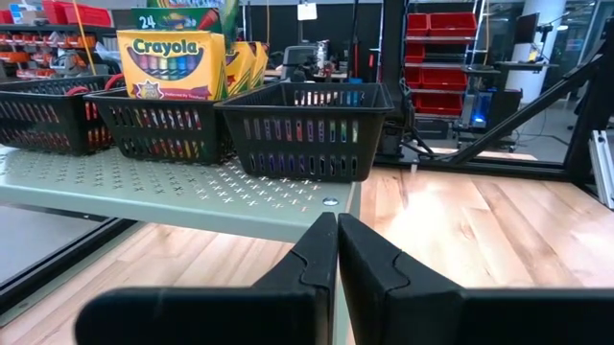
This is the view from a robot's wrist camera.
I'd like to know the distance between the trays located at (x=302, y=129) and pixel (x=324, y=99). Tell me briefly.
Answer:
Best guess: 14.4 centimetres.
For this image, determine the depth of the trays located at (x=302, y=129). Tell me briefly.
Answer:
Depth: 19.5 centimetres.
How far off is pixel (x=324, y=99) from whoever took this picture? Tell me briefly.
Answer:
Depth: 32.8 centimetres.
